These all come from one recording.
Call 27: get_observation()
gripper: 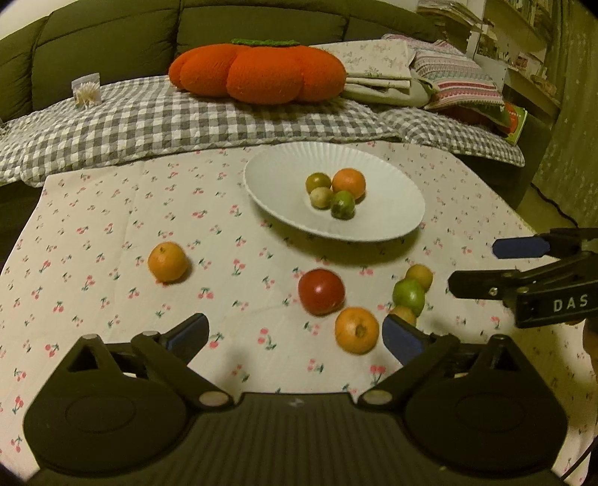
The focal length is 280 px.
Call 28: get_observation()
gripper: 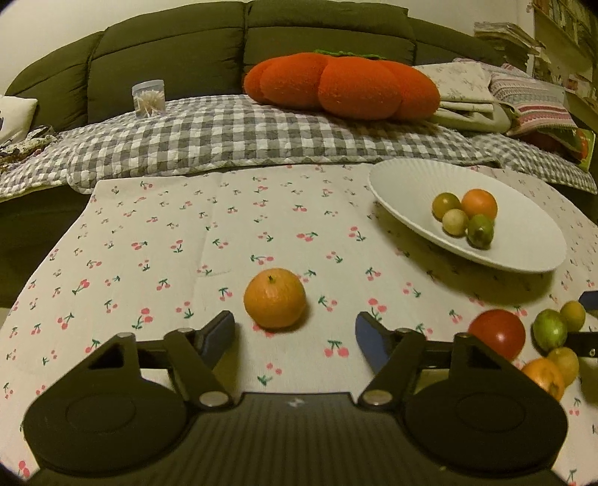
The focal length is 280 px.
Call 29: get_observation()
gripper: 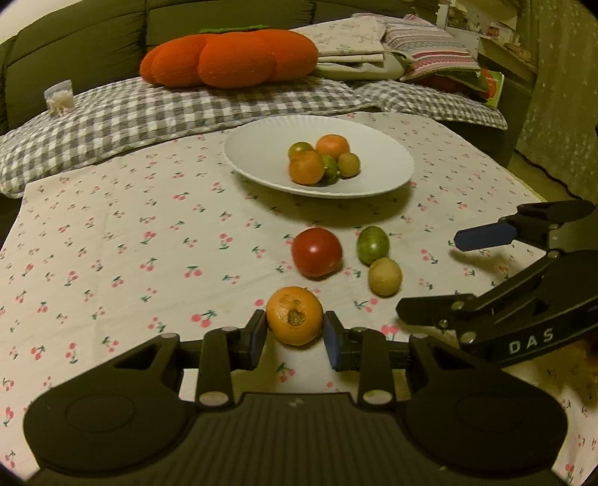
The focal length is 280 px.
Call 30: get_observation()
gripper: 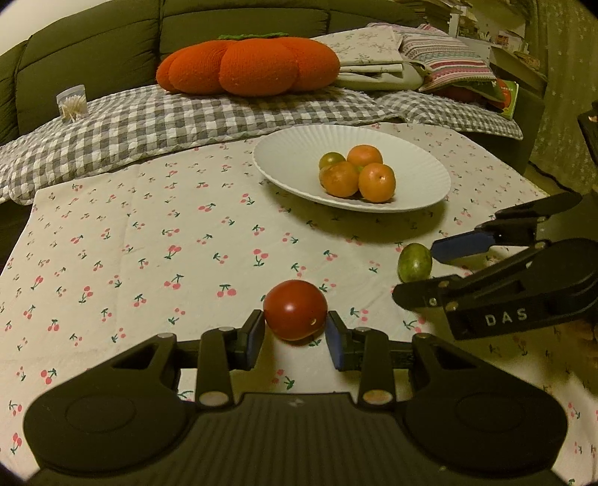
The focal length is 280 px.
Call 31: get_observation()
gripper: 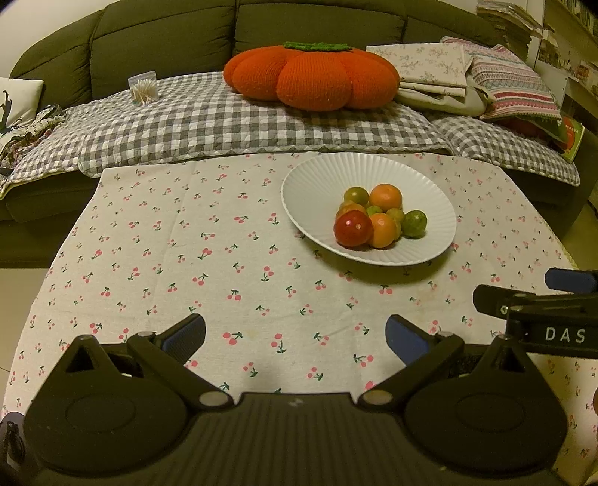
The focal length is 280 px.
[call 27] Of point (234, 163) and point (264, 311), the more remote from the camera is point (234, 163).
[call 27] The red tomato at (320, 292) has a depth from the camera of 8.3in.
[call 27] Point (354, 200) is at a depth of 12.2in.
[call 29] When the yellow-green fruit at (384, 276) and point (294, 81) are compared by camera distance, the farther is point (294, 81).
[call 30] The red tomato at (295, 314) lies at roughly 5.6in from the camera.
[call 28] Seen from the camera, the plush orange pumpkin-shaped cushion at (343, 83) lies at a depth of 13.2in.
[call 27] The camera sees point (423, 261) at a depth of 11.1in.
